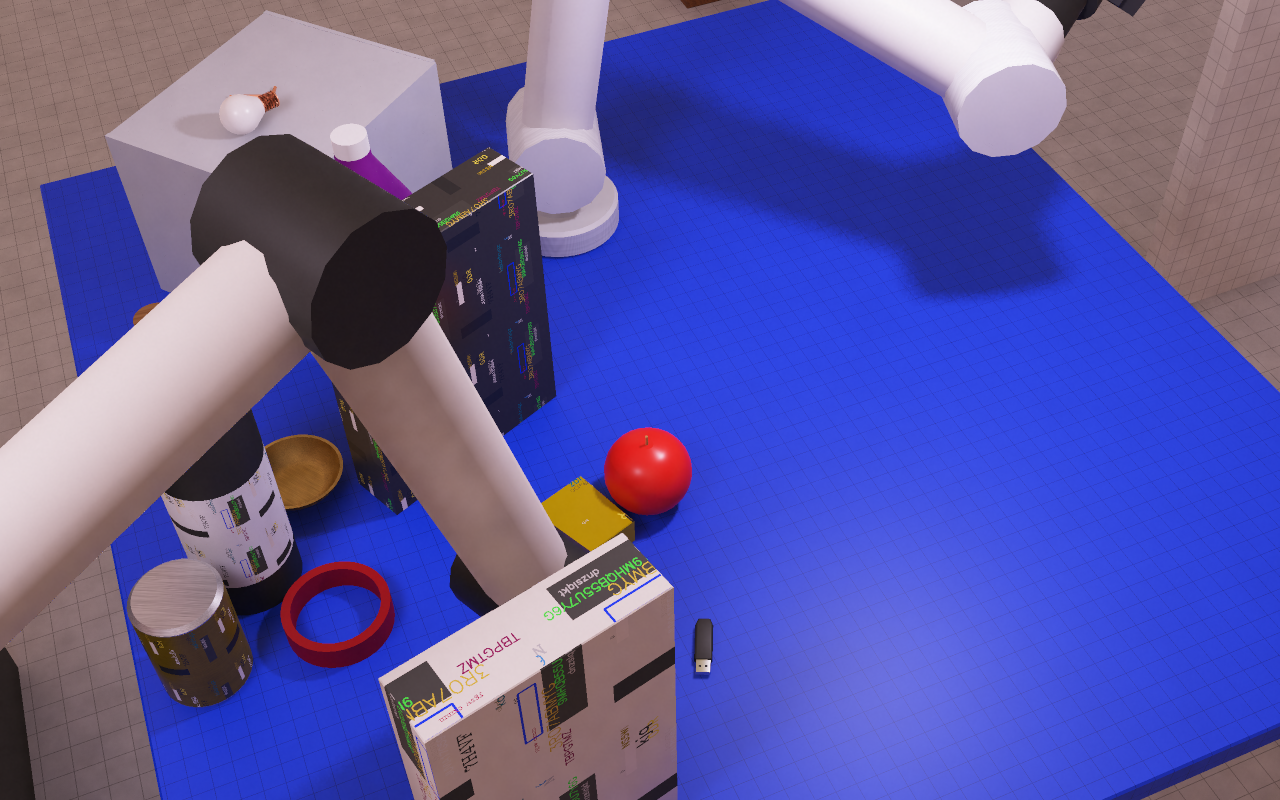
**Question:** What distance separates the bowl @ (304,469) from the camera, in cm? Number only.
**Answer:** 132.4

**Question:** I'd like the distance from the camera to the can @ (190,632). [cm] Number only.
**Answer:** 108.2

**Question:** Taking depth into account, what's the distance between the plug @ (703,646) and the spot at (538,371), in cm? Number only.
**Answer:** 32.0

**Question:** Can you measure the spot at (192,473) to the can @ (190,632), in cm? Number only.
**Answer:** 12.1

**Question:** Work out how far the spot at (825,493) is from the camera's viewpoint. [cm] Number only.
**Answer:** 129.2

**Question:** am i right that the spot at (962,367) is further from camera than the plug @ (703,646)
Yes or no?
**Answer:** Yes.

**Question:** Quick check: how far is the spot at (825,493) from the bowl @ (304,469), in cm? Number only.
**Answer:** 48.4

